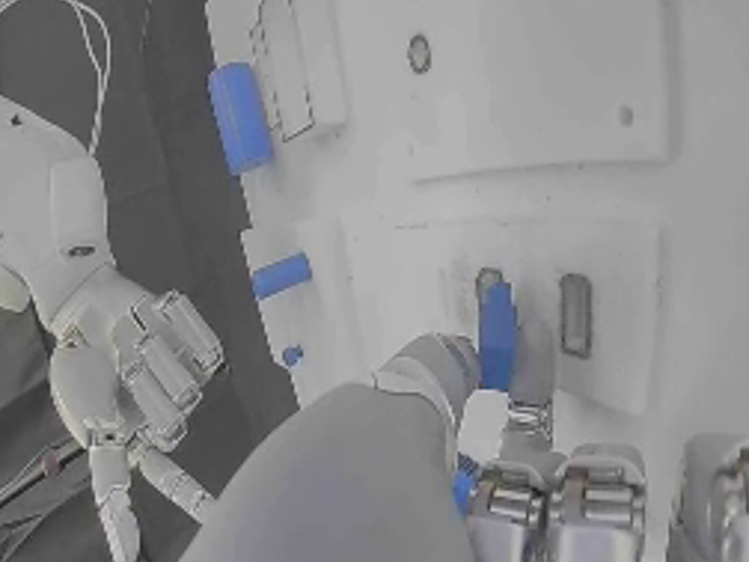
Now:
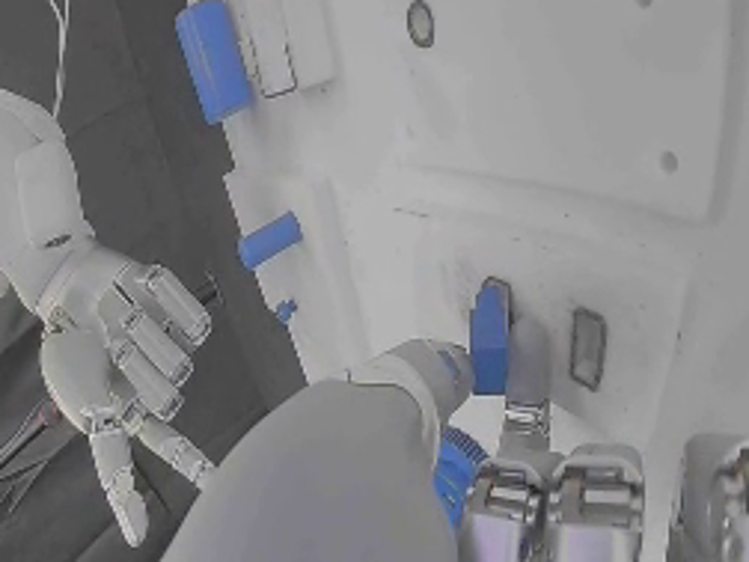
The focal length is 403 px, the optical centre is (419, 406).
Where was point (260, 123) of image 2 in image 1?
[277, 175]
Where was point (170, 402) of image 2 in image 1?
[175, 428]
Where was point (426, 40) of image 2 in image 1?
[424, 67]
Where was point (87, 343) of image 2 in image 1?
[98, 361]
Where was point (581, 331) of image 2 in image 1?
[569, 299]
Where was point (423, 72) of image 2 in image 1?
[422, 96]
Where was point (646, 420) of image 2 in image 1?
[637, 377]
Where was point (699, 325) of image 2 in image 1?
[675, 268]
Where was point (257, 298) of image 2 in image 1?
[263, 351]
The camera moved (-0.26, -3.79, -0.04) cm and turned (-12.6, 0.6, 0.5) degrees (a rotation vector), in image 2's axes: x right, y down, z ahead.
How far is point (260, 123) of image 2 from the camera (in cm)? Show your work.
In image 1: (277, 175)
Lens distortion: too large to triangulate
Estimated depth ≈ 22.6 cm
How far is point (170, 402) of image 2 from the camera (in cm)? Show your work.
In image 1: (175, 428)
Lens distortion: too large to triangulate
Estimated depth ≈ 21.8 cm
